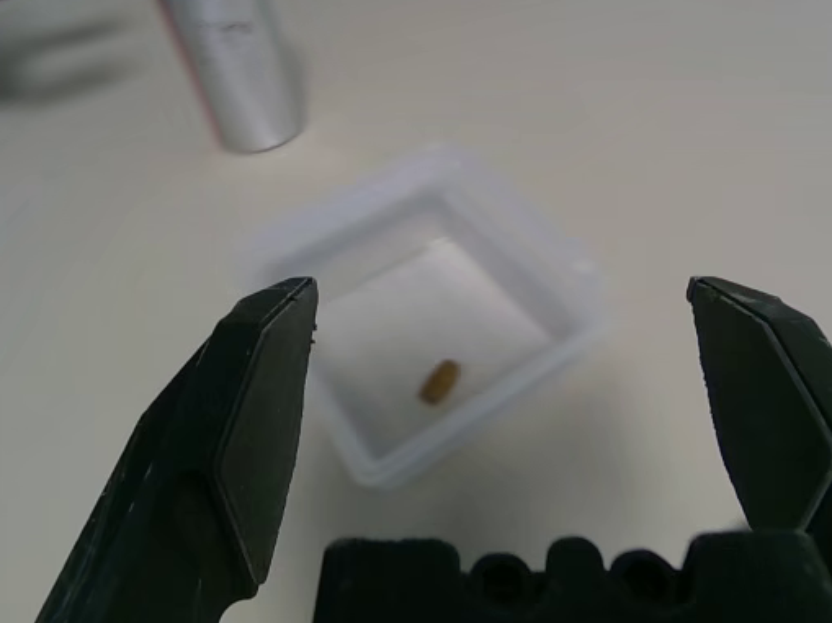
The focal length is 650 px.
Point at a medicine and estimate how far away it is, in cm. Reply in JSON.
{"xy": [440, 383], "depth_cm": 24.4}
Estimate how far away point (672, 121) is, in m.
0.339
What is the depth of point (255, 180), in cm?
35.4
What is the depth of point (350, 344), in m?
0.267
